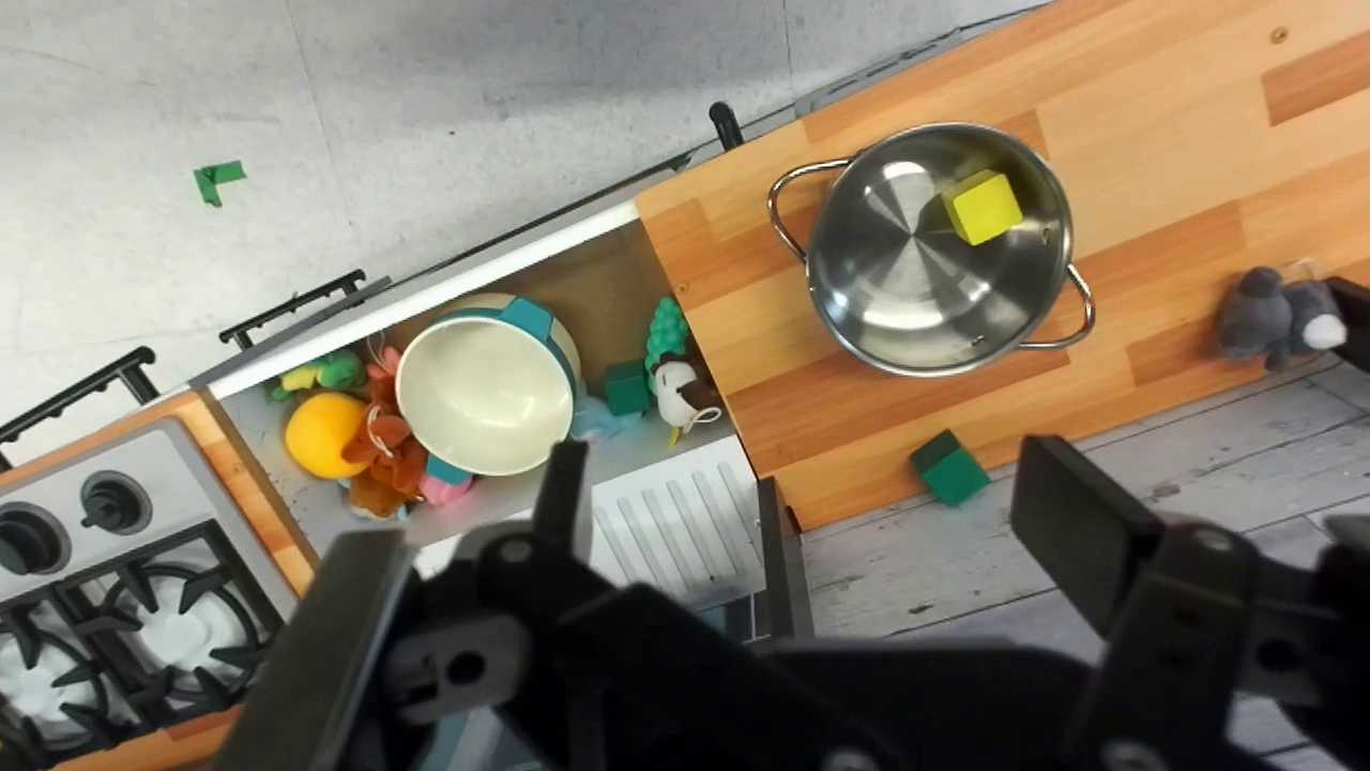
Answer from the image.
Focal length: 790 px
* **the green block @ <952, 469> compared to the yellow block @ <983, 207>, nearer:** the yellow block
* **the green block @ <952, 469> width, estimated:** 4cm
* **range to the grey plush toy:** 44cm
